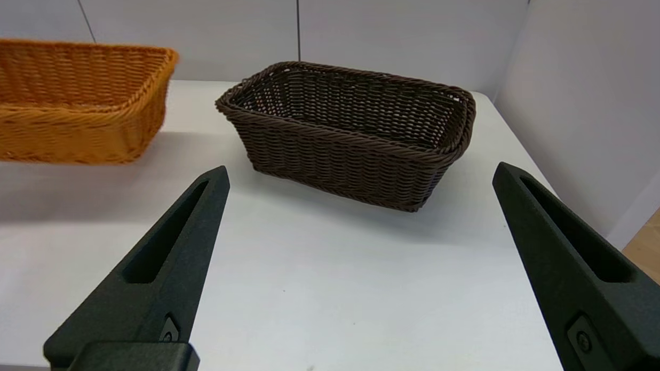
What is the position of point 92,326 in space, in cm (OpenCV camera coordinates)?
(-4.4, 2.6, 6.3)

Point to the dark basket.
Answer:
(350, 129)

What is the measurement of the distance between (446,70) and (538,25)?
6.45 inches

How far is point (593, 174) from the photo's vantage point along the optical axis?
16.55 inches

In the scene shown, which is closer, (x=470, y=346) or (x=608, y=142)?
(x=470, y=346)

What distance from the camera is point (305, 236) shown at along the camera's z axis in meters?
0.357

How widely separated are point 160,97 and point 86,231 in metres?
0.167

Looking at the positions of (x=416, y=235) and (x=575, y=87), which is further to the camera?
(x=575, y=87)

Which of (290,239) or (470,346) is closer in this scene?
(470,346)

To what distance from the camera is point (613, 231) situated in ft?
1.277

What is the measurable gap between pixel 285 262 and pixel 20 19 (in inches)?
29.11

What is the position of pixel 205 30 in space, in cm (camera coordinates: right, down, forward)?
(-23.3, -29.0, 64.3)

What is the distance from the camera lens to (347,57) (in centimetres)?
66.3

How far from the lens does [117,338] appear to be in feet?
0.202

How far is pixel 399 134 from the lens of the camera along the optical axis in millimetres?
498

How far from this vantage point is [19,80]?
0.479 meters

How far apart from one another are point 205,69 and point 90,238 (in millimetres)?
447

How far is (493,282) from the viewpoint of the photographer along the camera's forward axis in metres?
0.313

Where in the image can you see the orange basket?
[67, 102]
